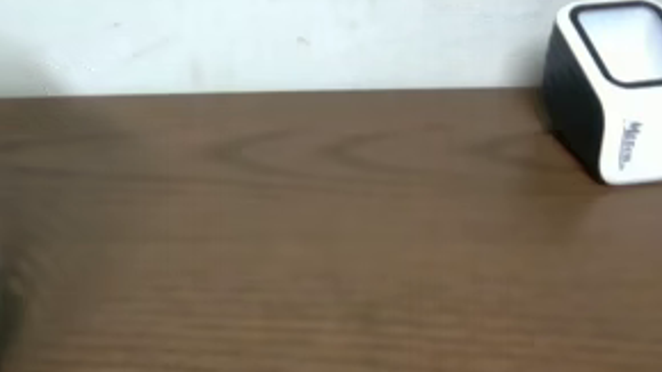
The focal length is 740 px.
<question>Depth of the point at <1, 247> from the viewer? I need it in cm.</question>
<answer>45.4</answer>
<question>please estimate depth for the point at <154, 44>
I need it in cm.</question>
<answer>61.6</answer>
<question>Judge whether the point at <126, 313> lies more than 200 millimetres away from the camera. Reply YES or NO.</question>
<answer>YES.</answer>
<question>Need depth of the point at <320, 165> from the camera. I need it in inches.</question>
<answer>21.5</answer>
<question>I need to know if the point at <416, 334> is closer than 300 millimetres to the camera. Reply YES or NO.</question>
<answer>NO.</answer>
